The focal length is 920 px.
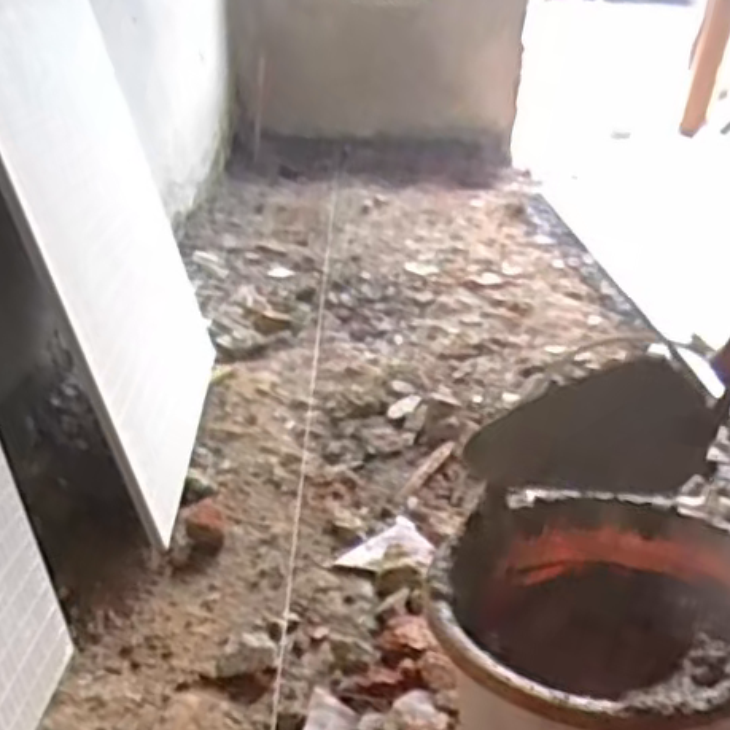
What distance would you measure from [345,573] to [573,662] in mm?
336

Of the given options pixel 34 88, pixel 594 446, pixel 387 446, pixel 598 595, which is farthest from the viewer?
pixel 387 446

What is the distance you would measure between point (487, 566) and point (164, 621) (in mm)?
385

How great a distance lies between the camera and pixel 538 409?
61.3cm

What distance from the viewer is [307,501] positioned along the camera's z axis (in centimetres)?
115.2

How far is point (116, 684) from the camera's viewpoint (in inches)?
32.77

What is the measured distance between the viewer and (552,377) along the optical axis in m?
1.481

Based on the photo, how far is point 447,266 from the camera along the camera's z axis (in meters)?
2.079

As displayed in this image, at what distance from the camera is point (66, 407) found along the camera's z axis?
124.1 cm

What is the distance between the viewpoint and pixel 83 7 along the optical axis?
129.0cm

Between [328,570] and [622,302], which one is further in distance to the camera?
[622,302]

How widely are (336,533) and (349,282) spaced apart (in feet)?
3.018

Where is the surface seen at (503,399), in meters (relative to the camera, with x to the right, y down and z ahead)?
(0.211, 0.054, 1.409)

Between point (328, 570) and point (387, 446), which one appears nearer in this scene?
point (328, 570)

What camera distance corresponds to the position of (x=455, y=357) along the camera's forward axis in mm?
1591

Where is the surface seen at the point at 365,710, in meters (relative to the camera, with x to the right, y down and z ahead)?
(0.000, 0.305, 0.802)

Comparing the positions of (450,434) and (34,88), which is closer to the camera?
(34,88)

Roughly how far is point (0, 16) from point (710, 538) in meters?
0.838

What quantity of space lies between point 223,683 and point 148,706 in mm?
70

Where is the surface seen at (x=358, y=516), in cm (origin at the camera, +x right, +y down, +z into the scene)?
(-0.8, 18.5, 112.0)

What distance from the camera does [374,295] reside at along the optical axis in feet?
6.127

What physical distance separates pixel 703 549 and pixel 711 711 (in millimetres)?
240

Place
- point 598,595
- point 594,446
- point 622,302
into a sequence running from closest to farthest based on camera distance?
point 594,446, point 598,595, point 622,302
